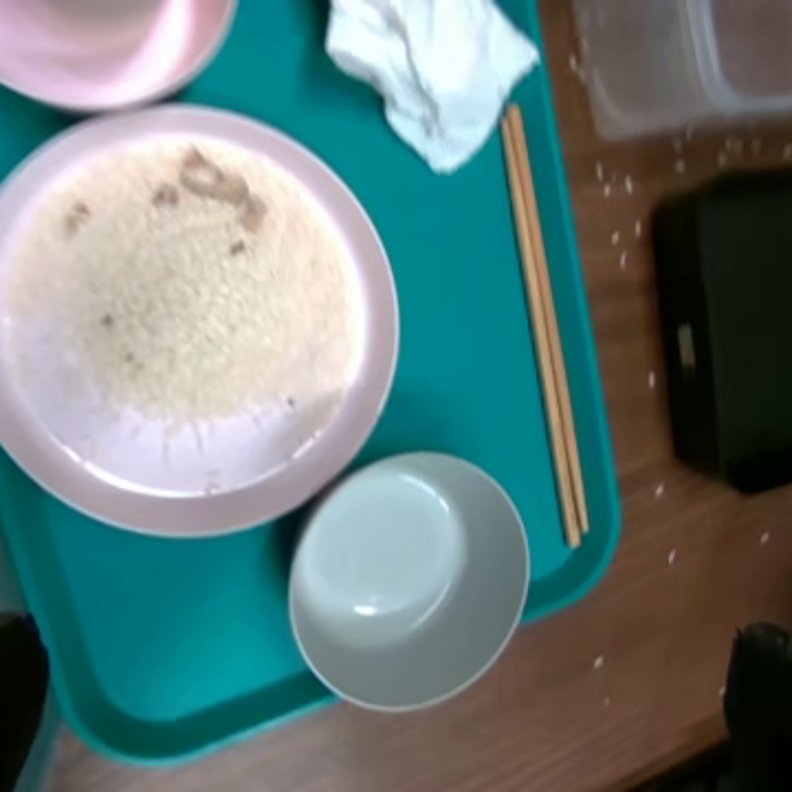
Need the left-right offset of the napkin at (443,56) wrt the fingertips. [metres] Answer in JSON. Count right as positive. Answer: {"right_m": 0.026}
How much more must the gripper move forward for its fingers to be level with the napkin? [metres] Answer in JSON. Answer: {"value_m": 0.304}
Need to align with the teal tray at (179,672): what's my horizontal and vertical correction? [metres] Answer in JSON. Use signs: + is right and up. Answer: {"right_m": -0.098, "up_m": -0.192}
